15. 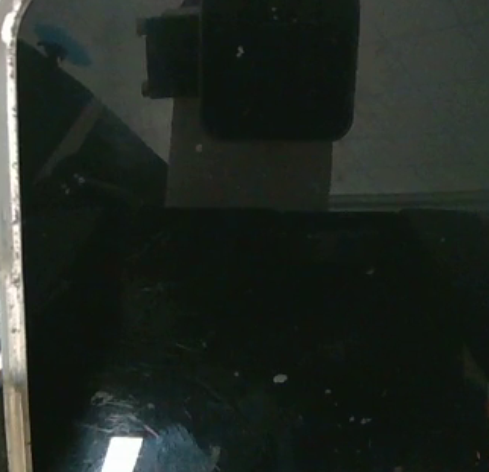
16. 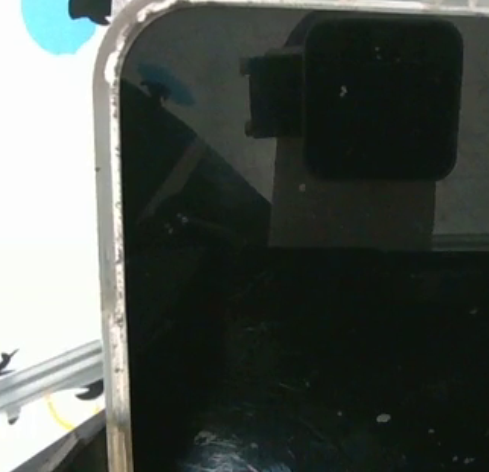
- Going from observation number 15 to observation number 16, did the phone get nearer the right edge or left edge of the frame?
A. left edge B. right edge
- B. right edge
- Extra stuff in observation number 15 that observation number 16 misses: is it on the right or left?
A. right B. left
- A. right
